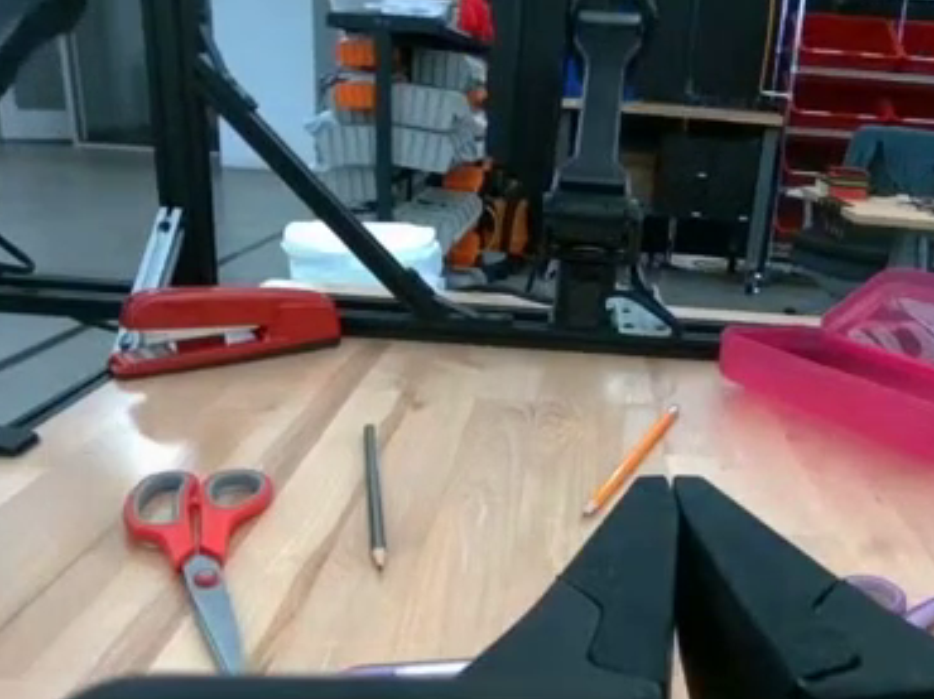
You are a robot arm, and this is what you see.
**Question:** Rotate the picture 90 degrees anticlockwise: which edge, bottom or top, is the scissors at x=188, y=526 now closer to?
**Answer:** bottom

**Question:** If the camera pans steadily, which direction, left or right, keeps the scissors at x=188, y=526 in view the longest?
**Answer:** left

